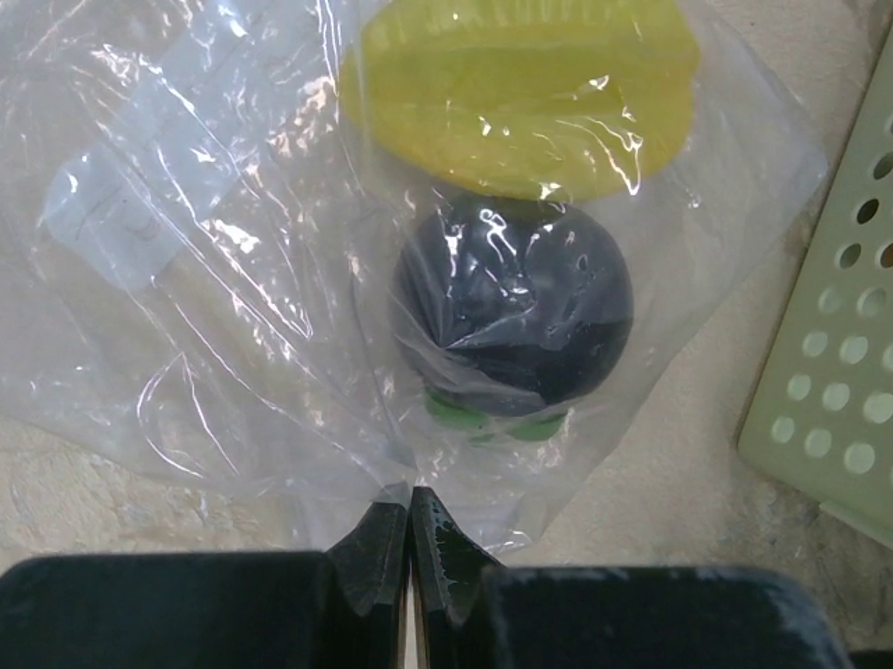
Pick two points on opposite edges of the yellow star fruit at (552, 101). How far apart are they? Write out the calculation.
Actual size ~ 9.4 cm
Edge pixels: (343, 101), (692, 101)
Size in pixels = 692 - 343 = 349 px
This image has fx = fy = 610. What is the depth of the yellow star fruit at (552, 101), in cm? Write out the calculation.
Distance from the camera = focal length * actual size / size in pixels = 610 * 9.4 / 349 = 16.4 cm
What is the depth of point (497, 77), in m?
0.154
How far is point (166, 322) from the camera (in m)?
0.187
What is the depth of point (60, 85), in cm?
17.6
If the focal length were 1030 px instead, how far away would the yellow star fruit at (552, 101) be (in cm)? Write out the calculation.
Distance from the camera = focal length * actual size / size in pixels = 1030 * 9.4 / 349 = 27.7 cm
